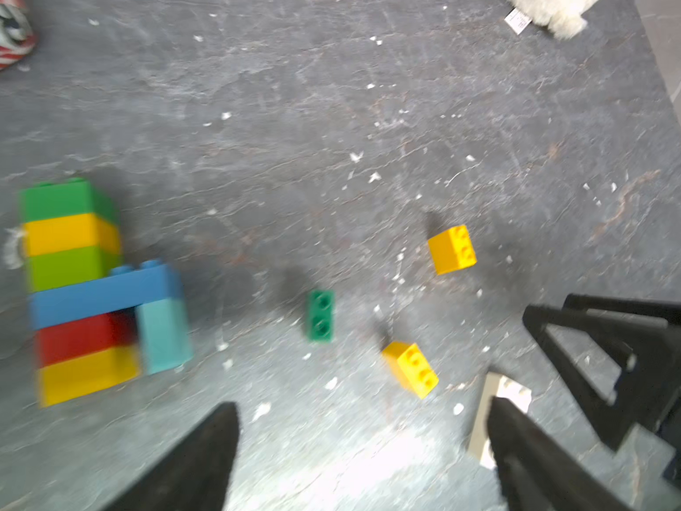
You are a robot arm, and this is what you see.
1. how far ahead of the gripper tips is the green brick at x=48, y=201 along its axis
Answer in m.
0.103 meters.
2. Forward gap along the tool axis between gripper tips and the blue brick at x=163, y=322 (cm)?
7.7 centimeters.
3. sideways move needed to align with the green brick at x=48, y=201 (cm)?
Left 18.3 centimeters.
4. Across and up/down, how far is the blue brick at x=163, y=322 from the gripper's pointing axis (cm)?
Left 11.9 centimeters / down 2.6 centimeters.
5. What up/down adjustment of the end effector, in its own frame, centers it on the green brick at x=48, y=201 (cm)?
Up 3.6 centimeters.
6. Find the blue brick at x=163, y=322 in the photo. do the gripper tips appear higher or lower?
Lower.
